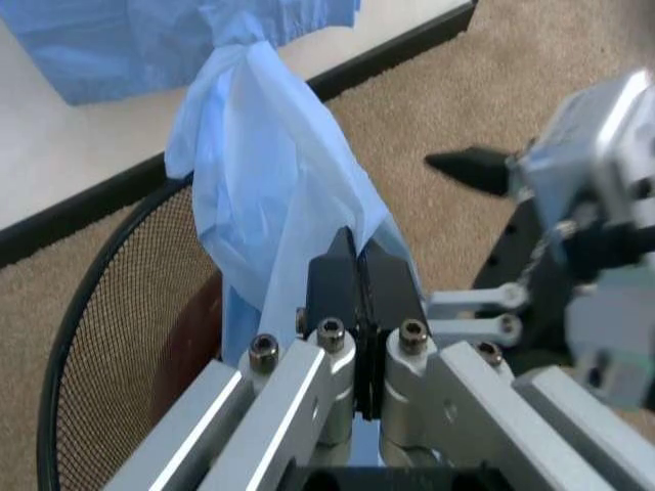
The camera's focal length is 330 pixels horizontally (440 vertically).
<question>For the log: distance between the surface at 56,201 and the surface at 441,422, in centimetres?</question>
<answer>53.2 cm.</answer>
<question>For the surface at 604,303 and the surface at 61,267, whose distance to the camera is larger?</question>
<answer>The surface at 61,267.</answer>
<question>is the surface at 441,422 closer than 18 cm to the camera
Write 1 for yes and 0 for no.</question>
<answer>1</answer>
<question>Does the camera see the surface at 56,201 from a shorter distance than the surface at 306,75? Write 1 for yes and 0 for no.</question>
<answer>1</answer>
<question>Find which of the surface at 122,299 and the surface at 406,106 lies farther from the camera.</question>
<answer>The surface at 406,106.</answer>
<question>how far the surface at 306,75 from the surface at 406,106
Give it in centimetres.</question>
<answer>19.4 cm.</answer>
